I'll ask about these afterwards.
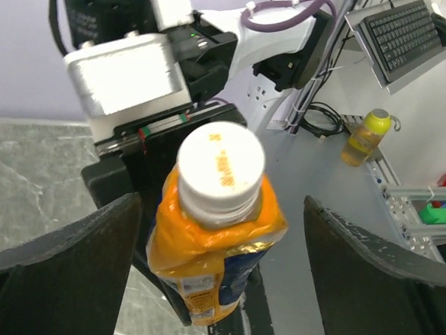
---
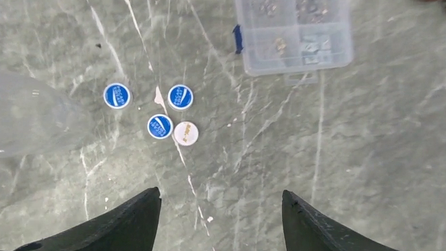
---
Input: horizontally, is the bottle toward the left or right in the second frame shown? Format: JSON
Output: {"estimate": "left"}
